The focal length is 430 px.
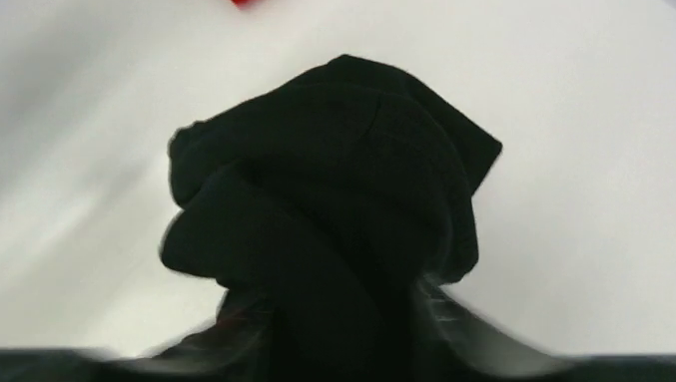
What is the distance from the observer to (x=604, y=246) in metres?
0.373

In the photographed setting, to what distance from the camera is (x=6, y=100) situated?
44.2 centimetres

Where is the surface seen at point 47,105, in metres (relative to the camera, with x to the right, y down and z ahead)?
(-0.281, -0.083, 0.438)

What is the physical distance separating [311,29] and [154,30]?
15.7 cm

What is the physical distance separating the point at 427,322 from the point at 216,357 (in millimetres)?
43

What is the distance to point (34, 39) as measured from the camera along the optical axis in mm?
456

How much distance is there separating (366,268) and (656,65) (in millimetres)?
436

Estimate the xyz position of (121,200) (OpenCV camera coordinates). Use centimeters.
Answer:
(-20.0, 1.0, 41.2)

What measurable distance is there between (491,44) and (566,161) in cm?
13.7

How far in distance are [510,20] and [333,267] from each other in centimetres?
39.8

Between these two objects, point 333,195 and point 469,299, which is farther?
point 469,299

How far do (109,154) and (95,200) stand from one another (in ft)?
0.151

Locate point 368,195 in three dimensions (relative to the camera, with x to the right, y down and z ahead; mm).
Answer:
(11, 2, 149)

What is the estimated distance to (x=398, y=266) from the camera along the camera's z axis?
14.1cm

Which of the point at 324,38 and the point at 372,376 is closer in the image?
the point at 372,376

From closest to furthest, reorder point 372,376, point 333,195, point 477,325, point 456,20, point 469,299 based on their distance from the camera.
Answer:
point 477,325 → point 372,376 → point 333,195 → point 469,299 → point 456,20

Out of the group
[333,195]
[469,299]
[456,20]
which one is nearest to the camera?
[333,195]

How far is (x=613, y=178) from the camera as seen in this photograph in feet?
1.270

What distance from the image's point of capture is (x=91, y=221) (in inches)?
16.13

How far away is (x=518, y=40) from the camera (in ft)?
1.396

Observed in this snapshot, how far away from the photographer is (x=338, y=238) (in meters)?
0.144

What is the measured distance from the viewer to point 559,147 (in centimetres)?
39.7
